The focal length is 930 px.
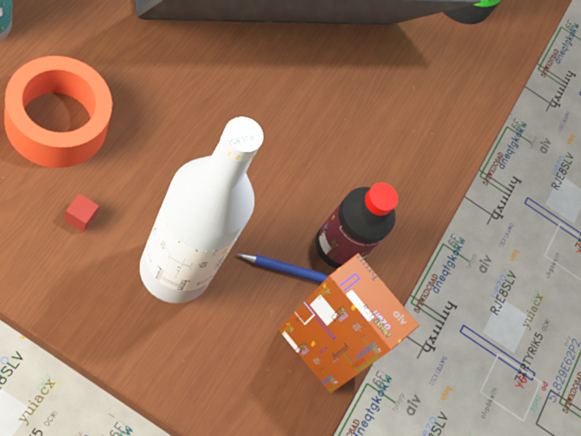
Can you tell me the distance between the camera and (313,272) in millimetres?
1014

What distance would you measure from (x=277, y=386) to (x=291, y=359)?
34 mm

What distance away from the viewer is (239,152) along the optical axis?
0.715 m

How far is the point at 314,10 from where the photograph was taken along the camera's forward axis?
104.9cm

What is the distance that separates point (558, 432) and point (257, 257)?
0.985m

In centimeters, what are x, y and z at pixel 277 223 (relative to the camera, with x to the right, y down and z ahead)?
(-1.5, 0.6, 103.8)

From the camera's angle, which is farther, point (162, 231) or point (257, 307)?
point (257, 307)

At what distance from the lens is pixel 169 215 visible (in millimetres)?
819

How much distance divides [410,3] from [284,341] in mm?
385

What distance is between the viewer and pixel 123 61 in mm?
1064

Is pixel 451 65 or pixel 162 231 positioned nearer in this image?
pixel 162 231

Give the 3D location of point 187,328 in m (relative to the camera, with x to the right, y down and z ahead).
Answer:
(-0.107, 0.114, 0.959)

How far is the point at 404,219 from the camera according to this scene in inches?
42.84

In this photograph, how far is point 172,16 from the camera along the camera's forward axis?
1.076m

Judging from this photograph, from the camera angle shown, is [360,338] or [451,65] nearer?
[360,338]

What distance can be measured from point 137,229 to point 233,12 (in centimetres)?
27.2

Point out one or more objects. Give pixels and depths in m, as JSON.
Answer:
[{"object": "bottle", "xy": [357, 224], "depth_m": 0.952}, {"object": "pen", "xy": [285, 267], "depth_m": 1.007}]

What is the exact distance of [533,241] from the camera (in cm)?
190.4
